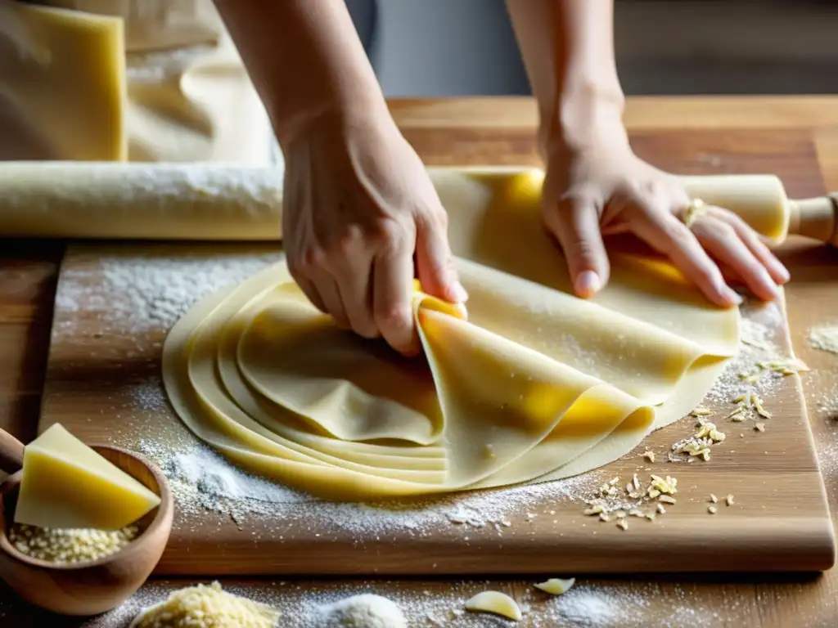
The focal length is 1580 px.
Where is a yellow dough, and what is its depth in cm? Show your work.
Position in the image: (464, 377)
Edges: (171, 397), (736, 330)
Span in the image = √((736 - 171)² + (397 - 330)²) = 569 px
Physical span ≈ 39.1 cm
Depth = focal length × physical span / span in the image = 1580 × 39.1 / 569 = 108.6 cm
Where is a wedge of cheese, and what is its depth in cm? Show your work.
Position in the image: (76, 487)
Edges: (24, 468), (151, 509)
Span in the image = √((151 - 24)² + (509 - 468)²) = 133 px
Physical span ≈ 7.8 cm
Depth = focal length × physical span / span in the image = 1580 × 7.8 / 133 = 92.7 cm
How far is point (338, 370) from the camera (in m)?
1.093
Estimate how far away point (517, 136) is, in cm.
136.4
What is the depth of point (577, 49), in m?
1.221
